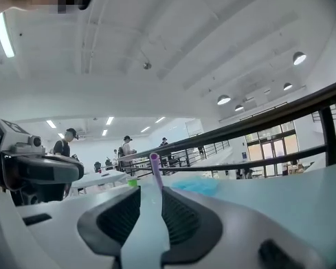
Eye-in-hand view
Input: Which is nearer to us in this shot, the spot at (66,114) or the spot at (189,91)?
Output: spot at (66,114)
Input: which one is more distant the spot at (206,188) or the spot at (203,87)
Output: spot at (203,87)
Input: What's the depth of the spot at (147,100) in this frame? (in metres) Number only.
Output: 3.49
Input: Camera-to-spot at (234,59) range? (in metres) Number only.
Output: 3.40
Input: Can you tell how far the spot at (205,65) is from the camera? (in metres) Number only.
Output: 3.80
